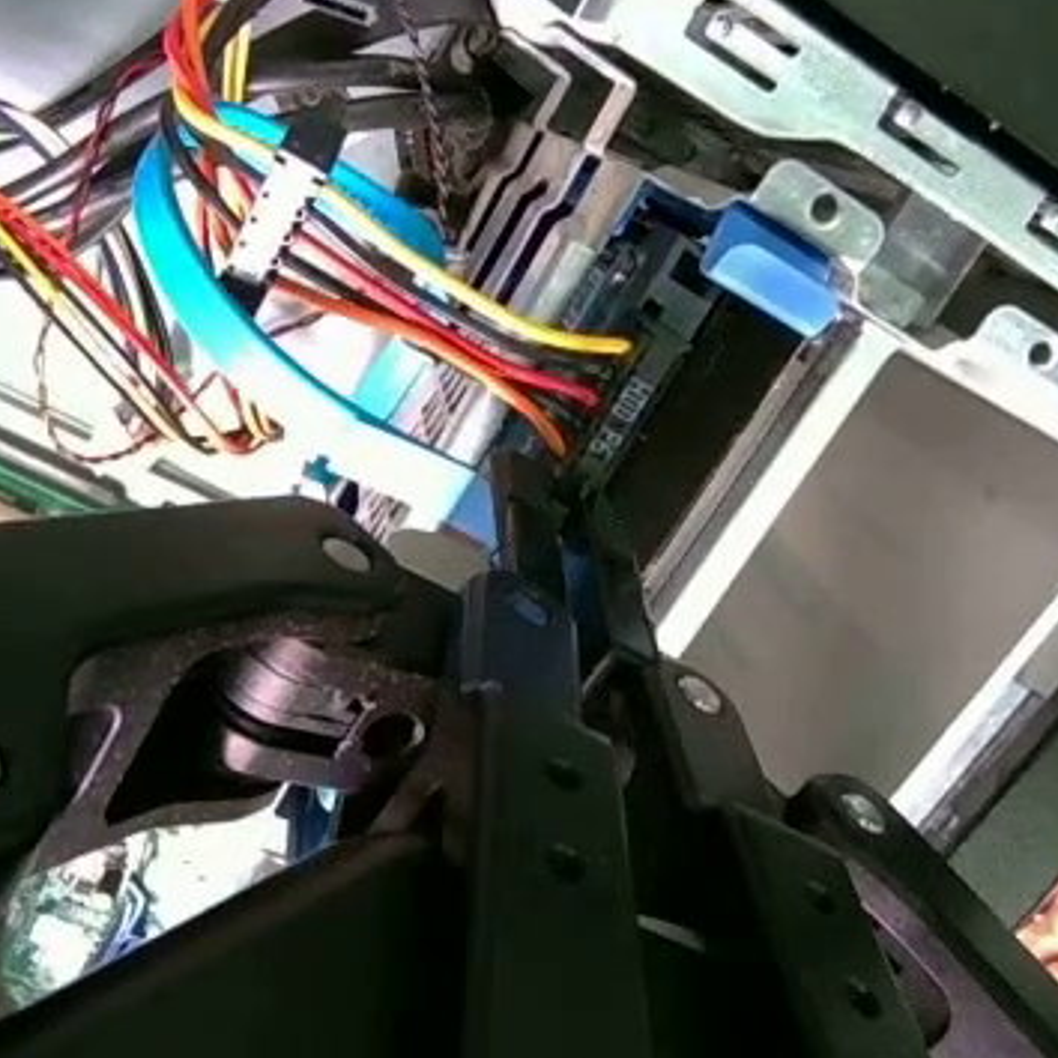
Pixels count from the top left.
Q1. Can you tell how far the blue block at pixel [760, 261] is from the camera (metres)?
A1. 0.141 m

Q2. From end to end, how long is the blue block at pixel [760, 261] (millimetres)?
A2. 17 mm

